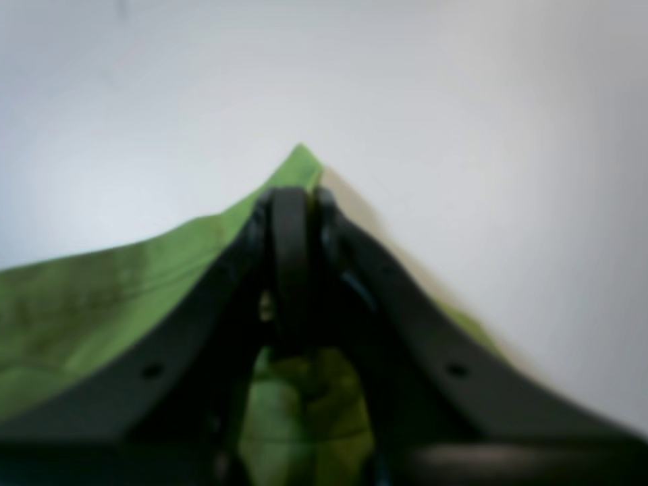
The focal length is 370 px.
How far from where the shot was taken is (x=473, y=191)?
135mm

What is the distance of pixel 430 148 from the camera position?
0.142 m

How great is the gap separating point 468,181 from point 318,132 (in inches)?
2.34

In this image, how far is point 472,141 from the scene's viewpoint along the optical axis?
14.1cm

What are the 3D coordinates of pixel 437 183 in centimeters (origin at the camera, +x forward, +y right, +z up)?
(13.7, 4.1, 2.2)

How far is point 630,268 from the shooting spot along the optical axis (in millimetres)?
125

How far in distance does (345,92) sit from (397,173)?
0.041m

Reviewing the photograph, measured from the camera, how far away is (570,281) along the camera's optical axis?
0.408 ft

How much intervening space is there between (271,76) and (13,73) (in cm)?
11.8

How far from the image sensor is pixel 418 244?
13.1 cm

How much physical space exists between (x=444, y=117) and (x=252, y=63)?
0.269ft

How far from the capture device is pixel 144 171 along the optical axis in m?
0.143

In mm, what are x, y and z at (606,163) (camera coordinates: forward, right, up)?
(135, 101, 28)

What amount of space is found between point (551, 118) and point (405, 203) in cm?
6.4

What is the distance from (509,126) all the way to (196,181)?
0.121 m

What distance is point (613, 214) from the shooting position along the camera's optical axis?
130 millimetres

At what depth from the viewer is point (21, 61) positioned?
16.1 centimetres

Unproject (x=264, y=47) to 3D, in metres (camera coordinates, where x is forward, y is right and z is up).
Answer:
(0.157, -0.026, 0.084)
